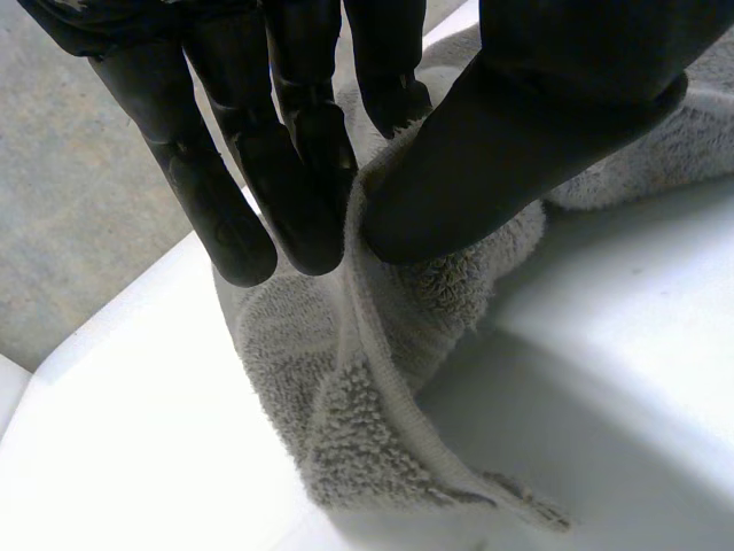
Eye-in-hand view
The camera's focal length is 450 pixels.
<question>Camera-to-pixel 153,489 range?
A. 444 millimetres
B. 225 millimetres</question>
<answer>B</answer>
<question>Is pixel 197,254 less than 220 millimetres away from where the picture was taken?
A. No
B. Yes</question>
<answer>A</answer>
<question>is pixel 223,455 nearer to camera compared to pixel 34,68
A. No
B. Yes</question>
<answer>B</answer>
